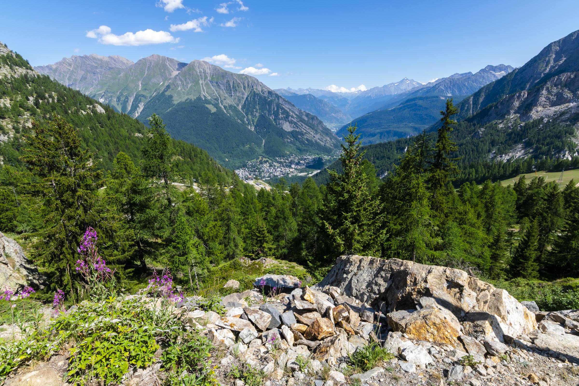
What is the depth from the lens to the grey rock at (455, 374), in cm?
446.1
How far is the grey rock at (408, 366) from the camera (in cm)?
471.9
